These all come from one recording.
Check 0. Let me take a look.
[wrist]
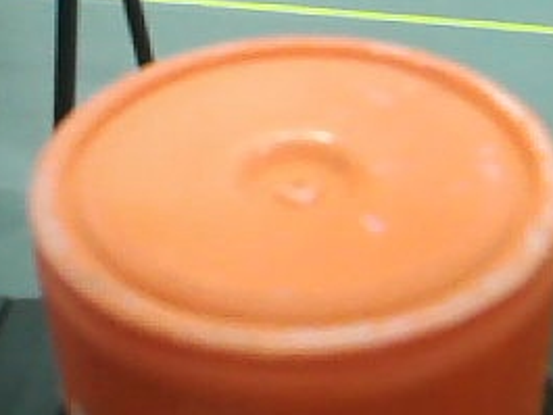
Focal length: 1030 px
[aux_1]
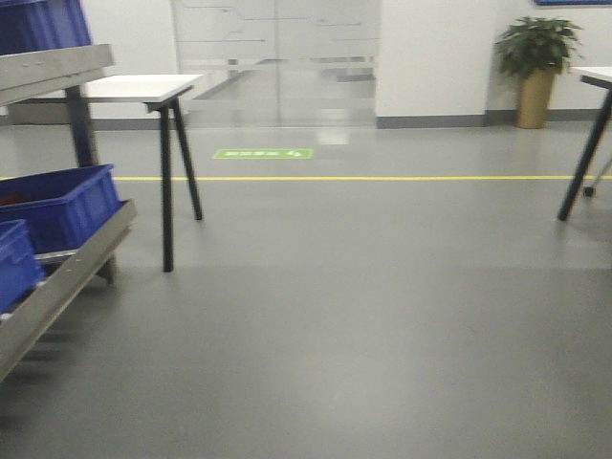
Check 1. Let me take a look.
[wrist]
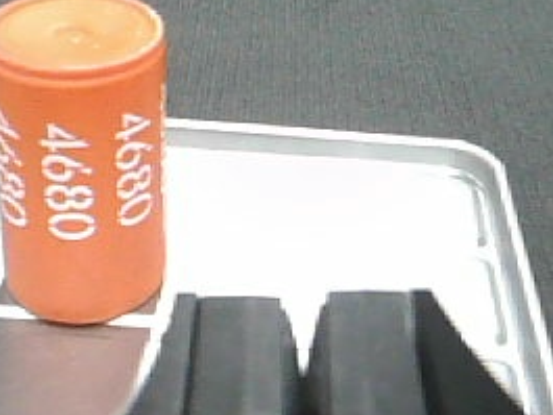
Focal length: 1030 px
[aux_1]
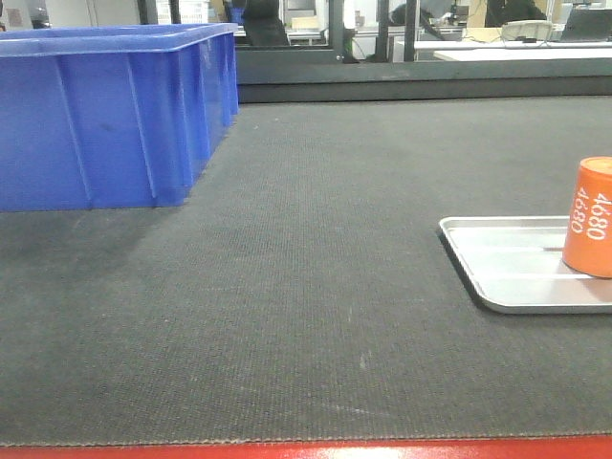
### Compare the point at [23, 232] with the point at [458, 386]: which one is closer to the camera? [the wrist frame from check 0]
The point at [458, 386].

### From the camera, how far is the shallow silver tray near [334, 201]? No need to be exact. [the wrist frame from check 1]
Approximately 13 inches.

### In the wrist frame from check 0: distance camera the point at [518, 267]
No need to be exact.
Approximately 3 inches.

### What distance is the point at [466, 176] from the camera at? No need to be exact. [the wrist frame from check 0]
Approximately 3 inches.

